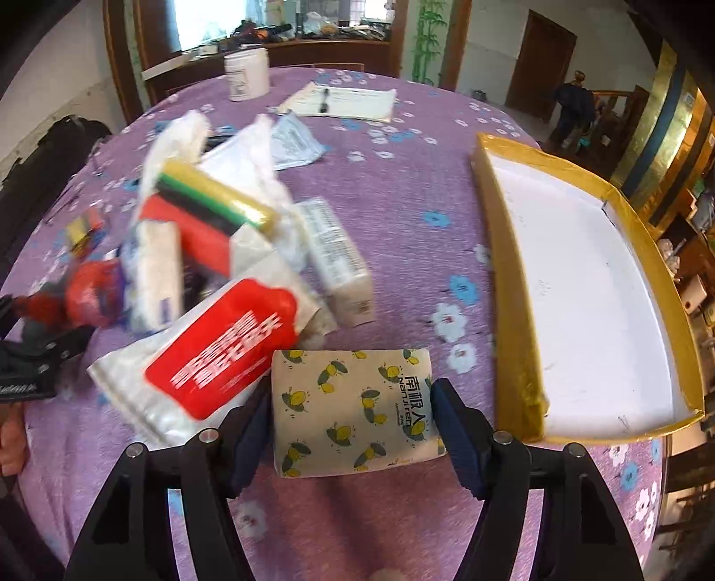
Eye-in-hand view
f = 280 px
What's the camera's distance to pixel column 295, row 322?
~122 mm
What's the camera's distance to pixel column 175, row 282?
~122 mm
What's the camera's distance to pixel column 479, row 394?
~155 mm
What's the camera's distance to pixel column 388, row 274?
~199 mm
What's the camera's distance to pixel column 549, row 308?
~185 mm
